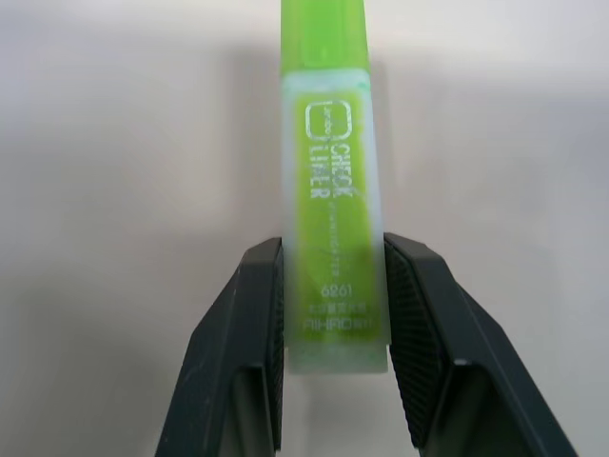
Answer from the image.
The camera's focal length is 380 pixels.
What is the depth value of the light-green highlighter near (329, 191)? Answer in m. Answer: 0.084
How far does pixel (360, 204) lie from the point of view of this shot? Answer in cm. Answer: 8.4
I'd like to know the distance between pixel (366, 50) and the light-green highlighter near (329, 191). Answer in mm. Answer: 38
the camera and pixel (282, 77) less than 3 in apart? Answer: no
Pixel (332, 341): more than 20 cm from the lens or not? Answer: no
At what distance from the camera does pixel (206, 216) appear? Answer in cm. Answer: 11.9
